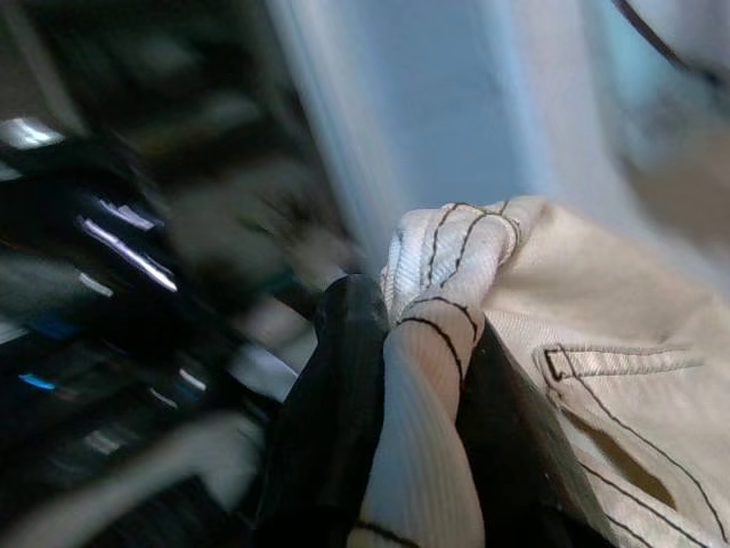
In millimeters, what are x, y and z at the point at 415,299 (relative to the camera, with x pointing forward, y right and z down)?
(73, 8, 5)

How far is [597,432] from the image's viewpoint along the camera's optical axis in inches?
3.82

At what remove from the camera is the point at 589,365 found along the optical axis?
10.7 cm

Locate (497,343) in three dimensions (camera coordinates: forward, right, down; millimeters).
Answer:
(70, 21, 11)

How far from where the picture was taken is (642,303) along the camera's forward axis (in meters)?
0.119

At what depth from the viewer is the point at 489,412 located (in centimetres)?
6.1

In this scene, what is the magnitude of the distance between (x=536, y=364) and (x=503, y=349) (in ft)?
0.118

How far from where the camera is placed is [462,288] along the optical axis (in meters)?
0.074

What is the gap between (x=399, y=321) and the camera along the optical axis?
0.069m

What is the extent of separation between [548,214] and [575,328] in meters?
0.028

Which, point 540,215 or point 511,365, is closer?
point 511,365

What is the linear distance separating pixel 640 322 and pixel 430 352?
0.086 m

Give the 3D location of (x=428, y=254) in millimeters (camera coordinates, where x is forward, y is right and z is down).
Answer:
(86, 12, -3)

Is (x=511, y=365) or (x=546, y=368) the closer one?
(x=511, y=365)

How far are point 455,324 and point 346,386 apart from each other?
1.8 centimetres

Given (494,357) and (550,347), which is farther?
(550,347)

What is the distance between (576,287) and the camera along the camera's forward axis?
0.108 metres

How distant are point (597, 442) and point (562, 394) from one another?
0.011 m

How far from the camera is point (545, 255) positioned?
0.104 m

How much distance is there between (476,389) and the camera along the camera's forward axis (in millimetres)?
64
